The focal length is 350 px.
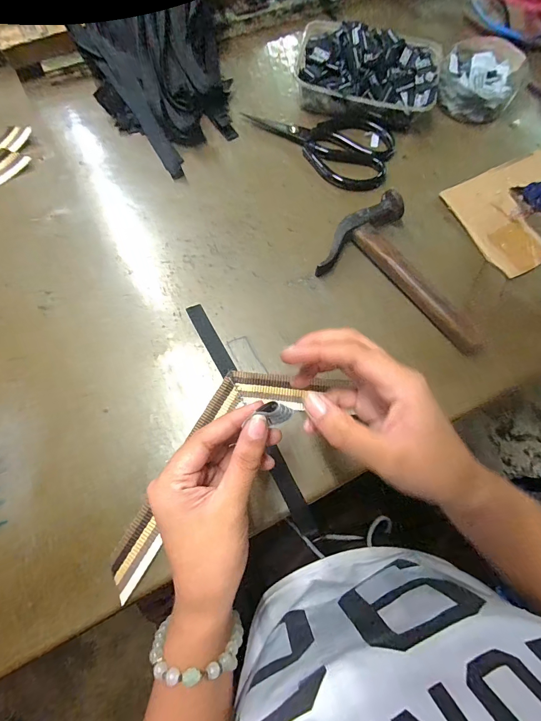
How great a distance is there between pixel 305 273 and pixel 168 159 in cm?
21.7

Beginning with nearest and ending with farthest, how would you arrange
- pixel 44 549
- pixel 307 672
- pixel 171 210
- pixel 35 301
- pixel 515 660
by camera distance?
1. pixel 515 660
2. pixel 307 672
3. pixel 44 549
4. pixel 35 301
5. pixel 171 210

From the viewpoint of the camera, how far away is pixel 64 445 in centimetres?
31.7

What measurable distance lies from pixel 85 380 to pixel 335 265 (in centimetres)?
28.0

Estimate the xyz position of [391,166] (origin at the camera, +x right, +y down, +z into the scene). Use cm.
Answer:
(14.8, -23.6, 42.5)

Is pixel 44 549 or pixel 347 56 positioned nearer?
pixel 44 549

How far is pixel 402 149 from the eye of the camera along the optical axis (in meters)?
0.428

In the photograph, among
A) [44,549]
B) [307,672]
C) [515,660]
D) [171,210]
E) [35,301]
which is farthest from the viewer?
[171,210]

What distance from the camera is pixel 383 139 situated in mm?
429

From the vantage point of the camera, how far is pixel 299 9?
49.9 cm

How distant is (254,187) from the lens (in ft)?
1.344

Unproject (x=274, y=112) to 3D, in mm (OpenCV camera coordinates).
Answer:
(5, -314, 442)

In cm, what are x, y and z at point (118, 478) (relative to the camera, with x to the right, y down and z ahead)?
(-13.6, 10.5, 31.2)

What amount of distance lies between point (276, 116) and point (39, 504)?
500 mm

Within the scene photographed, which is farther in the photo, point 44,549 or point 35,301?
point 35,301

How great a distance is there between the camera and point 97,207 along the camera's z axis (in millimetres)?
393

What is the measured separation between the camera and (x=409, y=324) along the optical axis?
0.369 metres

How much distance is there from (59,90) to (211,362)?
41.8cm

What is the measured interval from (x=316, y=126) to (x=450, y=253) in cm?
22.4

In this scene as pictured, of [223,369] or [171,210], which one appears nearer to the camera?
[223,369]

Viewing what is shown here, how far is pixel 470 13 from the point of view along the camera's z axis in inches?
20.43

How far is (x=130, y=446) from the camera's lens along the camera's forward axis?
319mm

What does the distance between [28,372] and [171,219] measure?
8.55 inches
